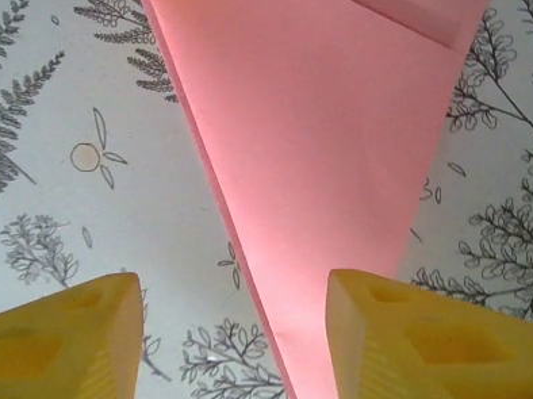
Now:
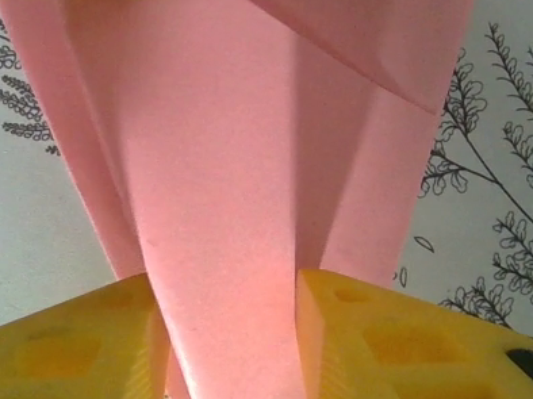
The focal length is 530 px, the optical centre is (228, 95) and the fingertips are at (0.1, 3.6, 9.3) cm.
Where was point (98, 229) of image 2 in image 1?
[199, 152]
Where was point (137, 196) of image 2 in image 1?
[213, 128]
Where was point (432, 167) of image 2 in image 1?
[464, 107]
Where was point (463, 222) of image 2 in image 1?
[493, 152]
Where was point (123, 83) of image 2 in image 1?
[199, 40]
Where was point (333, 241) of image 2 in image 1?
[373, 163]
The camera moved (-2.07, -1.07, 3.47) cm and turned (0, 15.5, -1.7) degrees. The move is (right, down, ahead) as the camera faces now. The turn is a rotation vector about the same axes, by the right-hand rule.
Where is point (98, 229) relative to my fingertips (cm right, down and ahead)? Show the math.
Match in image 1: (199, 152)
Lens distortion: small
With the camera's turn undone = (199, 152) rotated by (0, -15.5, 1.7) degrees = (48, 152)
Shift in y = 152 - 229 = -77 px
Pixels from centre = 152 - 95 = 57 px
Depth = (focal length * move down - pixels from centre * move ahead) / shift = (530 * (-1.07) - 57 * 3.47) / (-77) = (-567.1 - 197.79) / (-77) = -764.89 / (-77) = 9.9 cm
Right of the camera = (x - centre x) * depth / focal length = (98 - 228) * 9.9 / 530 = -2.4 cm
Down from the camera = (y - centre y) * depth / focal length = (229 - 95) * 9.9 / 530 = 2.5 cm
From the fingertips = (right, down, depth) - fingertips = (-2.4, 2.5, 9.9) - (0.1, 3.6, 9.3) = (-2.5, -1.1, 0.6) cm
Between the fingers? maybe
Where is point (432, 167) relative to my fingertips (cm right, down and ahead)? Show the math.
Match in image 1: (464, 107)
Lens distortion: small
With the camera's turn undone = (464, 107) rotated by (0, -15.5, 1.7) degrees = (307, 111)
Shift in x = 307 - 432 = -125 px
Pixels from centre = 307 - 228 = 79 px
Depth = (focal length * move right - pixels from centre * move ahead) / shift = (530 * (-2.07) - 79 * 3.47) / (-125) = (-1097.1 - 274.13) / (-125) = -1371.23 / (-125) = 11.0 cm
Right of the camera = (x - centre x) * depth / focal length = (432 - 228) * 11.0 / 530 = 4.2 cm
Down from the camera = (y - centre y) * depth / focal length = (167 - 95) * 11.0 / 530 = 1.5 cm
From the fingertips = (right, down, depth) - fingertips = (4.2, 1.5, 11.0) - (0.1, 3.6, 9.3) = (4.1, -2.1, 1.7) cm
Between the fingers? no
